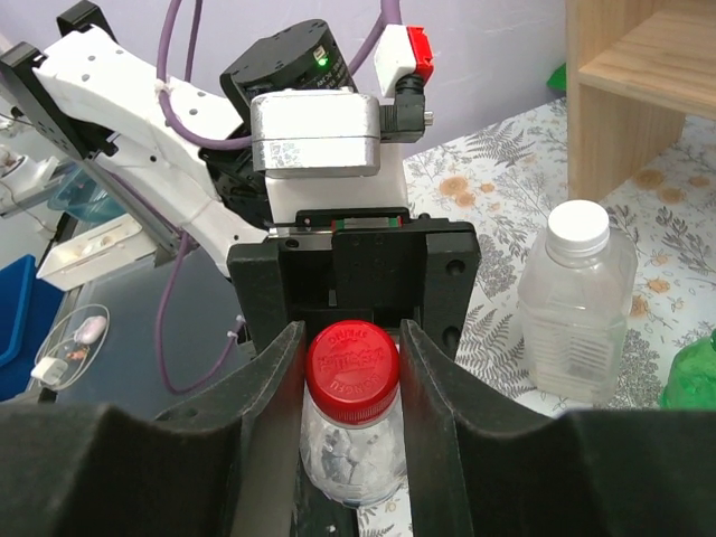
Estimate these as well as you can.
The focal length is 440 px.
Prompt: Where does the small green bottle lie, in meters, relative to the point between the gripper's closed fingertips? Use camera axes x right, y down, z forward.
Response: (0.256, 0.069, 0.185)

